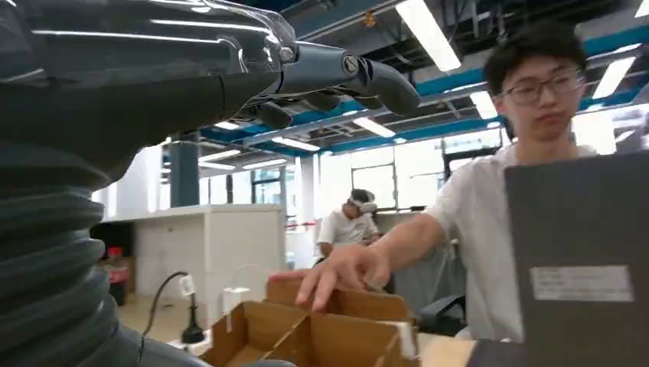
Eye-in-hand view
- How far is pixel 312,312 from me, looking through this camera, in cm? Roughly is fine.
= 31
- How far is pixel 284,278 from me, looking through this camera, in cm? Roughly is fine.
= 41
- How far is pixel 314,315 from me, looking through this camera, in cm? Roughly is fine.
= 31
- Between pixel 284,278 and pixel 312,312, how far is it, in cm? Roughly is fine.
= 11
